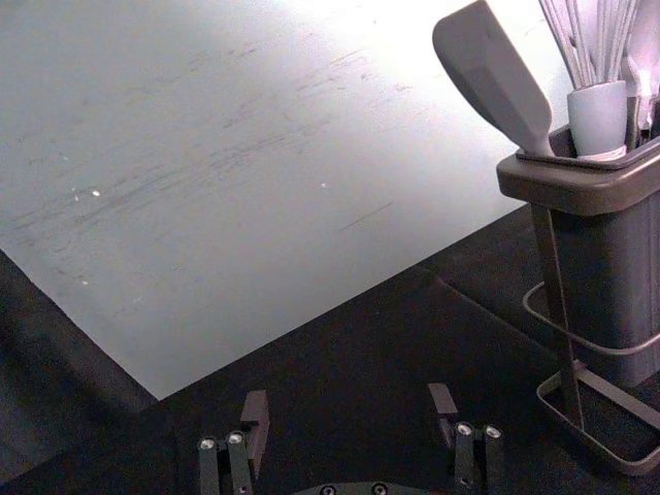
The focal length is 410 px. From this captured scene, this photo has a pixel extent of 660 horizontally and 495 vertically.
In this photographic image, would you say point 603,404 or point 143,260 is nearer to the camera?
point 603,404

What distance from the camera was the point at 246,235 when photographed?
0.693m

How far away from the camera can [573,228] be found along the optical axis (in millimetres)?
167

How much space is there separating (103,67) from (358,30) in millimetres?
382

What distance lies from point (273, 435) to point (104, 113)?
19.93 inches

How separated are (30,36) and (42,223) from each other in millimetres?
251

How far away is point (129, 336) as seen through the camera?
68.3cm

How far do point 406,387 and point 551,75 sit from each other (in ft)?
2.469

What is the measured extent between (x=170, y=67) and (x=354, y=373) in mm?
502

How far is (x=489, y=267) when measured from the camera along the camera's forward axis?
0.393 metres

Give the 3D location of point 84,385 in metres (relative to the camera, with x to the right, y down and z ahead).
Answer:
(-0.350, 0.203, 0.568)

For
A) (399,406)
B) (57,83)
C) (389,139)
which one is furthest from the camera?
(389,139)

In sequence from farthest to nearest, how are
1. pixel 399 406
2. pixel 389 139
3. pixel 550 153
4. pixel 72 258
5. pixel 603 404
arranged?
pixel 389 139
pixel 72 258
pixel 399 406
pixel 603 404
pixel 550 153

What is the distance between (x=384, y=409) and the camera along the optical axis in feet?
0.966

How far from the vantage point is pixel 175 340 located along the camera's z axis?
710mm

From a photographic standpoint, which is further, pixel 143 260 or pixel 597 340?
pixel 143 260

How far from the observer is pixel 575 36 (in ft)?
0.537

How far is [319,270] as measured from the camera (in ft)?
2.485

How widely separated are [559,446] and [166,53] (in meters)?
0.632

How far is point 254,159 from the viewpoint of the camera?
2.161 feet

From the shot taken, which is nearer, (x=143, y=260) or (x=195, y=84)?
(x=195, y=84)

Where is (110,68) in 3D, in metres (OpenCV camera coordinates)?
(-0.306, -0.240, 0.558)

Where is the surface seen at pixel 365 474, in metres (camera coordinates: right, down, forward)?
(0.021, 0.145, 0.251)
